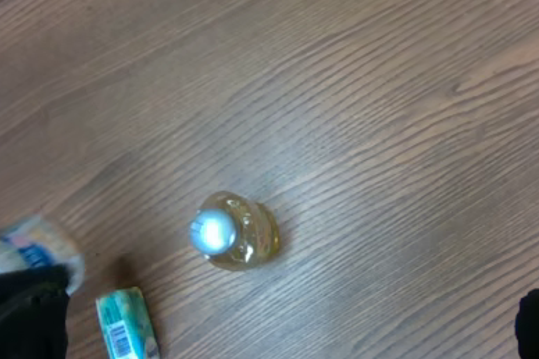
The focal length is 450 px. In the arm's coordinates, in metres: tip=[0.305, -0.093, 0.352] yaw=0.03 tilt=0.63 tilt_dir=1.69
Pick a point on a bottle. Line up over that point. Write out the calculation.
Bottle: pixel (234, 231)
Where the gripper would land: (327, 253)
Gap right in the picture ≈ -0.075 m
Gap up in the picture ≈ 0.019 m
Picture right, in the arm's axes = (cos(yaw), sin(yaw)) = (cos(0.03), sin(0.03)) = (1.000, 0.030)
Picture up, in the arm's axes = (-sin(yaw), cos(yaw)) = (-0.030, 1.000)
Move = gap right × picture right + gap up × picture up = -0.075 × (1.000, 0.030) + 0.019 × (-0.030, 1.000) = (-0.076, 0.017) m
New position = tip + move = (0.305, -0.093) + (-0.076, 0.017) = (0.229, -0.076) m
Distance to move = √((-0.076)² + 0.017²) = 0.078 m
Lined up before moving (within 0.02 m)? 0.078 ≥ 0.02, so no
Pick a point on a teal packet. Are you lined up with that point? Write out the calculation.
Teal packet: pixel (127, 327)
Where the gripper would land: (327, 253)
Gap right in the picture ≈ -0.179 m
Gap up in the picture ≈ -0.066 m
Picture right, in the arm's axes = (cos(yaw), sin(yaw)) = (cos(0.03), sin(0.03)) = (1.000, 0.030)
Picture up, in the arm's axes = (-sin(yaw), cos(yaw)) = (-0.030, 1.000)
Move = gap right × picture right + gap up × picture up = -0.179 × (1.000, 0.030) + (-0.066) × (-0.030, 1.000) = (-0.177, -0.071) m
New position = tip + move = (0.305, -0.093) + (-0.177, -0.071) = (0.128, -0.164) m
Distance to move = √((-0.177)² + (-0.071)²) = 0.191 m
Lined up (within 0.02 m)? 0.191 ≥ 0.02, so no
